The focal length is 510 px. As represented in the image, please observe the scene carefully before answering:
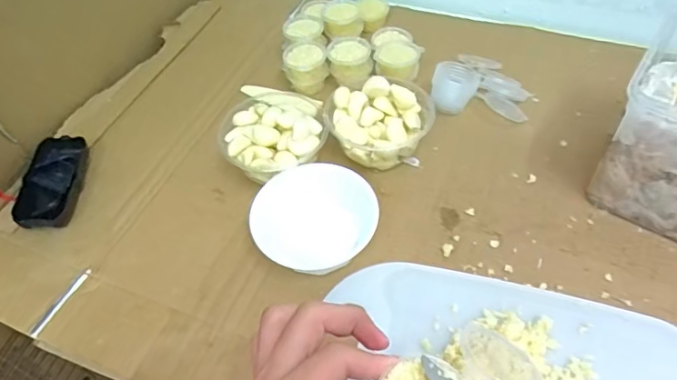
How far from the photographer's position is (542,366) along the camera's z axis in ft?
1.28

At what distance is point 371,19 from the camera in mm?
671

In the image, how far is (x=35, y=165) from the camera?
0.53 meters

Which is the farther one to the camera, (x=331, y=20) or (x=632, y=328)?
(x=331, y=20)

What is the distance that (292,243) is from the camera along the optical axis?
43.8 cm

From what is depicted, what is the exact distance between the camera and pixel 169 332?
0.43m

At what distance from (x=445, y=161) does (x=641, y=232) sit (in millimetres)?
193

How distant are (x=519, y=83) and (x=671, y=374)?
1.070ft

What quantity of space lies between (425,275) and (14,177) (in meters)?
0.45

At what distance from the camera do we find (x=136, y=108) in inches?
24.23

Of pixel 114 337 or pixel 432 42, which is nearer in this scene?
pixel 114 337

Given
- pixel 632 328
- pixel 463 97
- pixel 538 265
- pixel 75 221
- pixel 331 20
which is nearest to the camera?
pixel 632 328

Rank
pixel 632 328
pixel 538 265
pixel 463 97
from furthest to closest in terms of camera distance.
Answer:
pixel 463 97, pixel 538 265, pixel 632 328

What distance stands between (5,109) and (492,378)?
532mm

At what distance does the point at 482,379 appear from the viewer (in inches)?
15.00

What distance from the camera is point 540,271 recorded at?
44.8cm

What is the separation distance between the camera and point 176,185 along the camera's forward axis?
0.54 m

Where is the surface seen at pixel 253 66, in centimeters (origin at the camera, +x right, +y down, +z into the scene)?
(-11.2, -16.2, 66.4)

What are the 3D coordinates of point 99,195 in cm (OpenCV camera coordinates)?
(-25.2, 0.5, 53.4)

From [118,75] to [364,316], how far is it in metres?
0.51

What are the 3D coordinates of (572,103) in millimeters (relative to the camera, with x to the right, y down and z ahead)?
(262, -97, 565)
